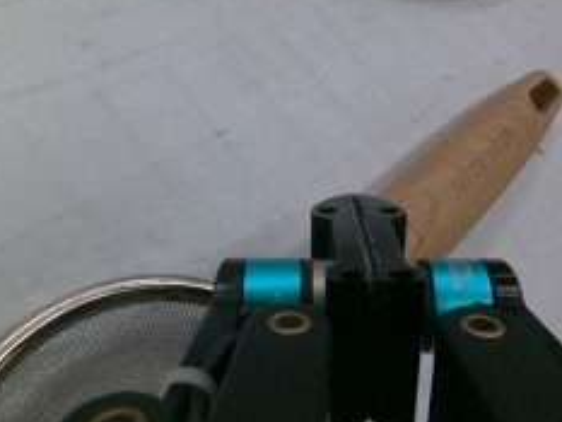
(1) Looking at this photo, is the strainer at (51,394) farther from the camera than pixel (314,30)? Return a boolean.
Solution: False
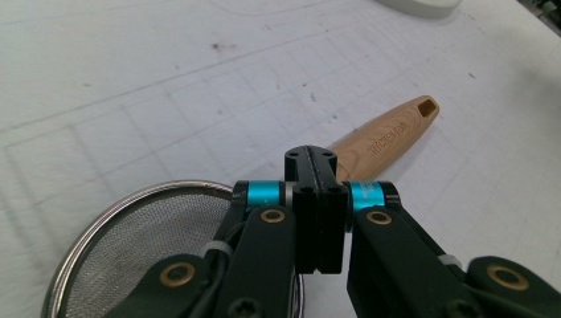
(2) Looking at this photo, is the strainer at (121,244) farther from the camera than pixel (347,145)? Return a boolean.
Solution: False
